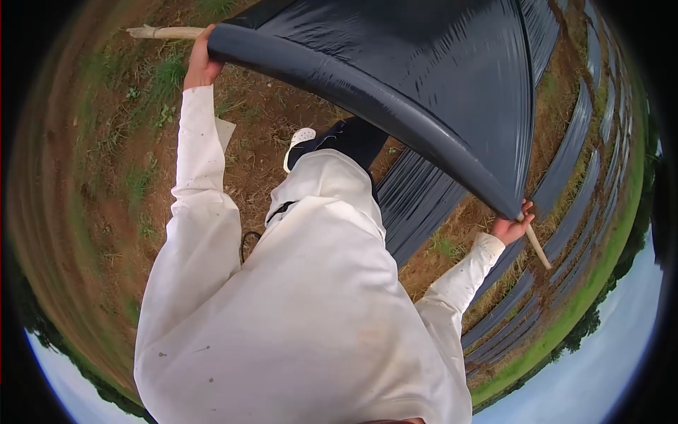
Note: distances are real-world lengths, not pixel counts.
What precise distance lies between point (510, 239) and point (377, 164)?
981 mm

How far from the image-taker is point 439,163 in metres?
0.369

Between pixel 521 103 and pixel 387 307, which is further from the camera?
pixel 521 103

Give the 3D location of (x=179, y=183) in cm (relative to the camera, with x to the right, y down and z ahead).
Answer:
(-24.6, -4.8, 27.0)

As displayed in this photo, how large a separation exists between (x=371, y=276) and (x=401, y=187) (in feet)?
3.662

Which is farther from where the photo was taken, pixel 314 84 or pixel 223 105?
pixel 223 105

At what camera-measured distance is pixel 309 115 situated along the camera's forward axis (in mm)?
1167

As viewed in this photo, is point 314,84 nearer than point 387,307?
No

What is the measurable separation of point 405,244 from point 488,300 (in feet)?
5.639

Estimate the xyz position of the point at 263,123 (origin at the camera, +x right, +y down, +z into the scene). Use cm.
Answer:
(-41.4, -50.7, 108.7)

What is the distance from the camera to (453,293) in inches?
16.70

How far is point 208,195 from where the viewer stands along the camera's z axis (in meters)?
0.290

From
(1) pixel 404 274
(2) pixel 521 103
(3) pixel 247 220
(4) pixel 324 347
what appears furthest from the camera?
(1) pixel 404 274

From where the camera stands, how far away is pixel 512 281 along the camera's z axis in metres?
2.130

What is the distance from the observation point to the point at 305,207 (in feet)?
1.190

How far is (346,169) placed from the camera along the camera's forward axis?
1.657ft

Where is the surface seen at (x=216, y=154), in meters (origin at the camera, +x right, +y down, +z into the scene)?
(-0.196, -0.097, 0.301)

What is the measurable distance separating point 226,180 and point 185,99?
101.8cm

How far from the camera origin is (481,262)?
0.431m

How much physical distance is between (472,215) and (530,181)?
73.6cm

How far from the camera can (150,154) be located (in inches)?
43.27

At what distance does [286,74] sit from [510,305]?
147.13 inches

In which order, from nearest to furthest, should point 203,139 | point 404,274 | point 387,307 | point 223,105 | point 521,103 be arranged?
point 387,307
point 203,139
point 521,103
point 223,105
point 404,274
